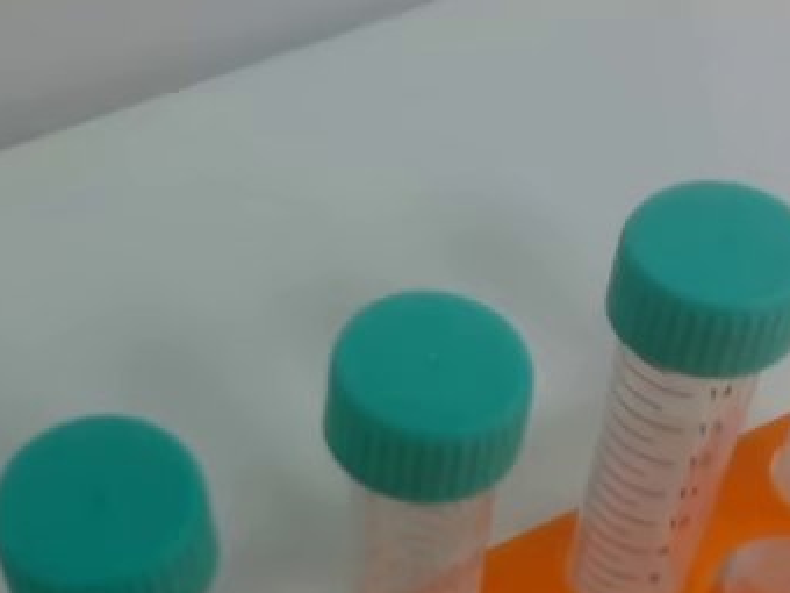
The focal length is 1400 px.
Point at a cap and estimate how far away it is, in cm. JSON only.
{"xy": [101, 510], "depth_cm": 12.6}
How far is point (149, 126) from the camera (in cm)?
35.2
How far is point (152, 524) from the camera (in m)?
0.12
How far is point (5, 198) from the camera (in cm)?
33.7
